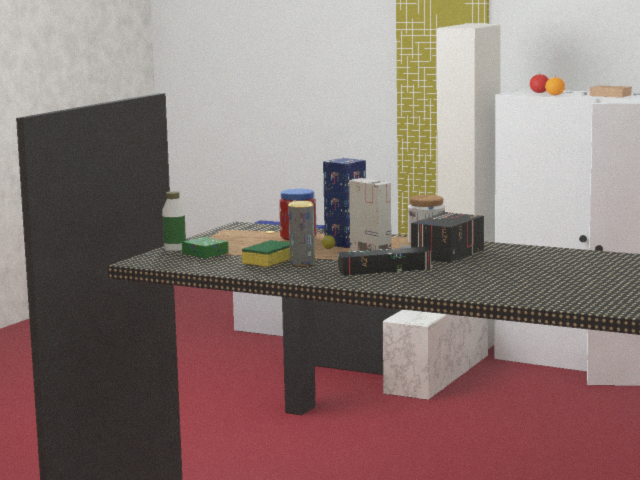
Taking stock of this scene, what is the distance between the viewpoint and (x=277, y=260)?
9.655ft

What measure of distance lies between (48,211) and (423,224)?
2.762 feet

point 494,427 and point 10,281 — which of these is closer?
point 494,427

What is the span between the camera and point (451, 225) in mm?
2927

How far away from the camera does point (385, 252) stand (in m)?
2.860

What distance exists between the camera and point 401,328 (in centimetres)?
466.8

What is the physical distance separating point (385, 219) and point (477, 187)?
6.892 ft

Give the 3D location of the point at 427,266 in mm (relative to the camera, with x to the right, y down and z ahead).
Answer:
(223, 55, 2868)

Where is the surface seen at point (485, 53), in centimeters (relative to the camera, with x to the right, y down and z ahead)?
(59.8, -67.3, 498.3)

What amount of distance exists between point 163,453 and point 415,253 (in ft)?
3.557

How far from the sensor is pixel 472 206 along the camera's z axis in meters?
5.004

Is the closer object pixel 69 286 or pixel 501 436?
pixel 69 286

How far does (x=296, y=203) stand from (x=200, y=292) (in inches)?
133.37

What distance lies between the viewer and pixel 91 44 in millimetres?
6059

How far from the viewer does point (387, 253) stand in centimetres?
285.0

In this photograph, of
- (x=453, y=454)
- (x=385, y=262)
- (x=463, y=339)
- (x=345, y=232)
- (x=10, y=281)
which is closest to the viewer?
(x=385, y=262)

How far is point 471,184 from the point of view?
16.369ft
